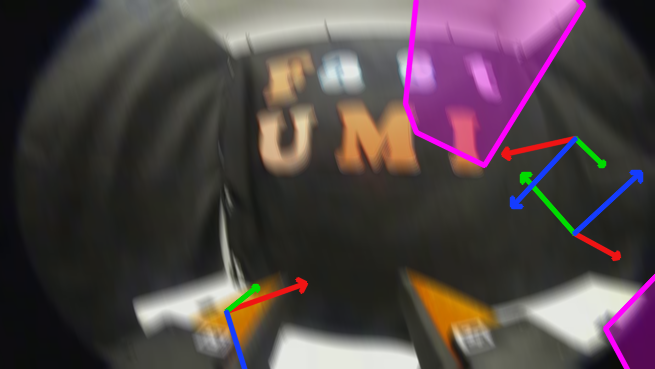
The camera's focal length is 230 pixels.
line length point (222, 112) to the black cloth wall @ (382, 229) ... 132.8 centimeters
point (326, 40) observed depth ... 125.9 centimeters
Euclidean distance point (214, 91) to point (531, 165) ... 202.8 centimeters
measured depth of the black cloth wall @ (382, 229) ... 110.9 centimeters
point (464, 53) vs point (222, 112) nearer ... Point (464, 53)
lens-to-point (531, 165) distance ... 84.8 centimeters
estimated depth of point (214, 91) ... 127.3 centimeters
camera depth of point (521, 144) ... 86.9 centimeters
